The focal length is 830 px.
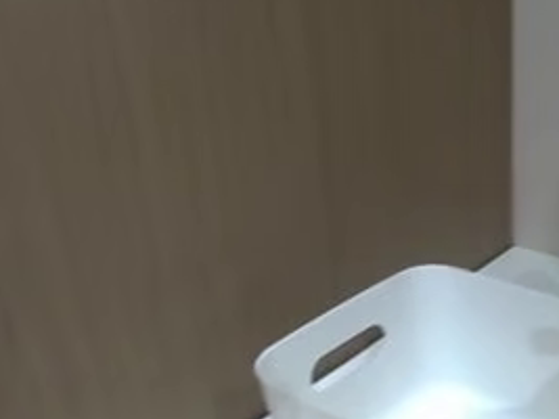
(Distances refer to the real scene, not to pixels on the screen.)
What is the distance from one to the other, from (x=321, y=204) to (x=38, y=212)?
24.1cm

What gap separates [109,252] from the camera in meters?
0.559

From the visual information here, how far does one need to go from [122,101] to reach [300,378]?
21.8 centimetres

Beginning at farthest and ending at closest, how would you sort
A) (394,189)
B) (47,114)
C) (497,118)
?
(497,118)
(394,189)
(47,114)

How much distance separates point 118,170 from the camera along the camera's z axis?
1.805 feet

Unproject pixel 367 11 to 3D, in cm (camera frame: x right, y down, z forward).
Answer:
(7.2, -16.0, 67.7)

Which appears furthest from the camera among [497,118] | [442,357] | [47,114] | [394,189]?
[497,118]

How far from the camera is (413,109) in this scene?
2.441ft

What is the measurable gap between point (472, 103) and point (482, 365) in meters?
0.284

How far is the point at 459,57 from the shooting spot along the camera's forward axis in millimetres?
776

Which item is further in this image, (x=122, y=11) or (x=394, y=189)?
(x=394, y=189)

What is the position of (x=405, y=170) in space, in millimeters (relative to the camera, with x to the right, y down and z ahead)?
(116, -36, 756)

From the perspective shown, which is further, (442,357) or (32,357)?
(442,357)

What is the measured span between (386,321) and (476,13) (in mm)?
327

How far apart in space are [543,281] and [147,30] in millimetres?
489

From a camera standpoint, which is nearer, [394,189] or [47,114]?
[47,114]

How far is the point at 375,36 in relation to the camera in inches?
27.20

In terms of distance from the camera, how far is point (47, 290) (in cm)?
53.2

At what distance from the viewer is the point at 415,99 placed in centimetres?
74.4

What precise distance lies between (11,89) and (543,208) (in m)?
0.572

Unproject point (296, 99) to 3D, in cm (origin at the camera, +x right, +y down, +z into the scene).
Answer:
(1.5, -8.3, 64.4)

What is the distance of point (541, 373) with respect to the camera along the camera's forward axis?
0.600 m

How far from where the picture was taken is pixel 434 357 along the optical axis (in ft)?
2.177
